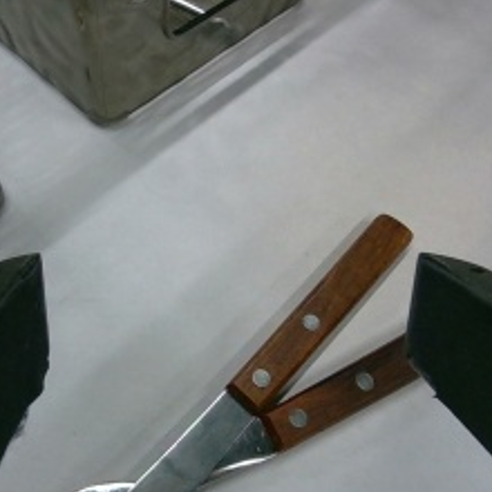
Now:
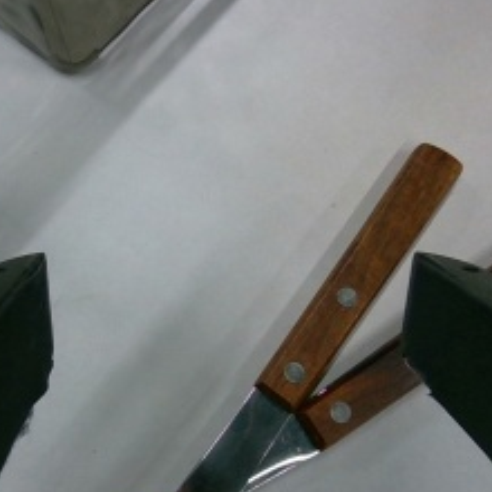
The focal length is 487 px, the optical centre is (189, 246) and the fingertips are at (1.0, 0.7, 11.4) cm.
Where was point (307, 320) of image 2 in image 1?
[276, 338]
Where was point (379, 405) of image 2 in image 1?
[333, 417]
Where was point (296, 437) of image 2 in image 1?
[257, 437]
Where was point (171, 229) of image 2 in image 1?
[168, 255]
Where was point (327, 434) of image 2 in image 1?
[285, 437]
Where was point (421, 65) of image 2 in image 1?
[385, 159]
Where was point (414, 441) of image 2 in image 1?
[364, 455]
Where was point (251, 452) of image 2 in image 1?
[215, 446]
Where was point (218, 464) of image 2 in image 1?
[183, 455]
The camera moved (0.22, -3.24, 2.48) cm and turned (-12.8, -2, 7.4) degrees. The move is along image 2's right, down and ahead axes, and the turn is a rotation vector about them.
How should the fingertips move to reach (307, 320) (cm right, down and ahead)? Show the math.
Match in image 1: (276, 338)
Lens distortion: small
Corrected for the turn = (276, 338) rotated by (12.8, 2, -7.4) degrees = (296, 216)
Shift in y = 216 - 320 = -104 px
Pixels from centre = 216 - 246 = -30 px
Depth = (focal length * move down - pixels from centre * move ahead) / shift = (487 * (-3.24) - (-30) * 2.48) / (-104) = (-1577.88 - (-74.4)) / (-104) = -1503.48 / (-104) = 14.5 cm
Right of the camera = (x - centre x) * depth / focal length = (307 - 189) * 14.5 / 487 = 3.5 cm
Down from the camera = (y - centre y) * depth / focal length = (320 - 246) * 14.5 / 487 = 2.2 cm
Offset = (right, down, depth) - fingertips = (3.5, 2.2, 14.5) - (1.0, 0.7, 11.4) = (2.5, 1.5, 3.1) cm
Between the fingers? no
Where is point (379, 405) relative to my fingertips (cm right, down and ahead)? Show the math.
Match in image 1: (333, 417)
Lens distortion: small
Corrected for the turn = (333, 417) rotated by (12.8, 2, -7.4) degrees = (358, 283)
Shift in y = 283 - 405 = -122 px
Pixels from centre = 283 - 246 = 37 px
Depth = (focal length * move down - pixels from centre * move ahead) / shift = (487 * (-3.24) - 37 * 2.48) / (-122) = (-1577.88 - 91.76) / (-122) = -1669.64 / (-122) = 13.7 cm
Right of the camera = (x - centre x) * depth / focal length = (379 - 189) * 13.7 / 487 = 5.3 cm
Down from the camera = (y - centre y) * depth / focal length = (405 - 246) * 13.7 / 487 = 4.5 cm
Offset = (right, down, depth) - fingertips = (5.3, 4.5, 13.7) - (1.0, 0.7, 11.4) = (4.3, 3.8, 2.3) cm
Between the fingers? no
